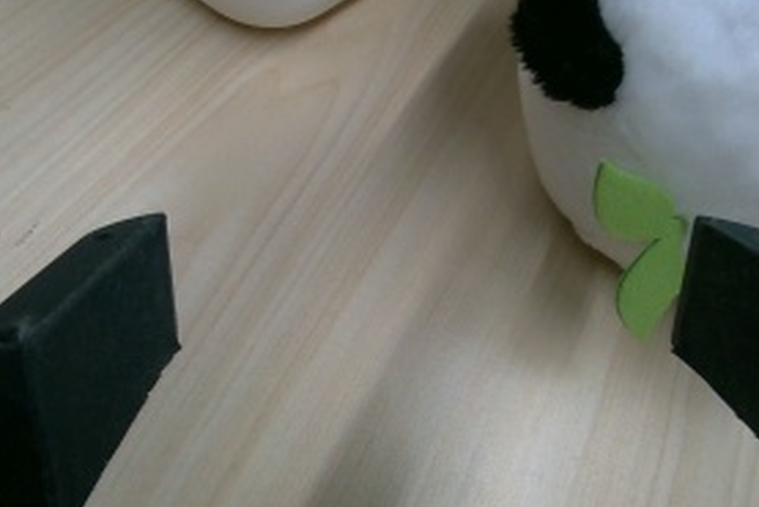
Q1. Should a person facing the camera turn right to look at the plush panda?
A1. No.

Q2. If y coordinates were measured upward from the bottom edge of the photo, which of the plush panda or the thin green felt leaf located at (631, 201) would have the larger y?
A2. The plush panda.

